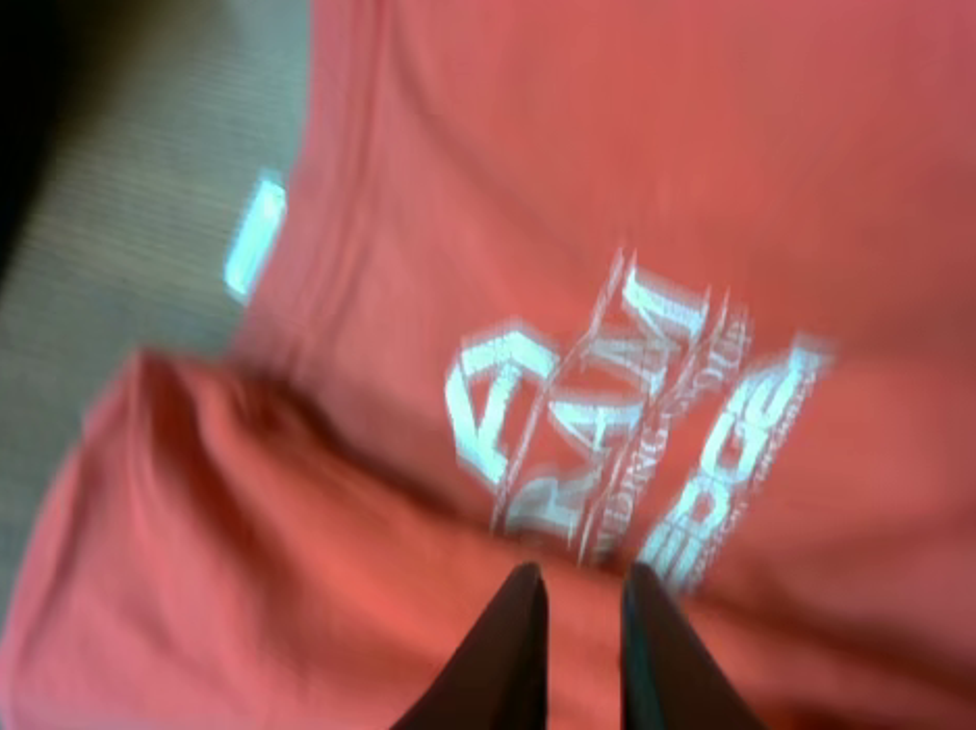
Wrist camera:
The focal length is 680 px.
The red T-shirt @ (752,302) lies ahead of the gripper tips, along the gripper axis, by 10 cm.
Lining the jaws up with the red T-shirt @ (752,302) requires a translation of 4 cm to the right and 1 cm up.
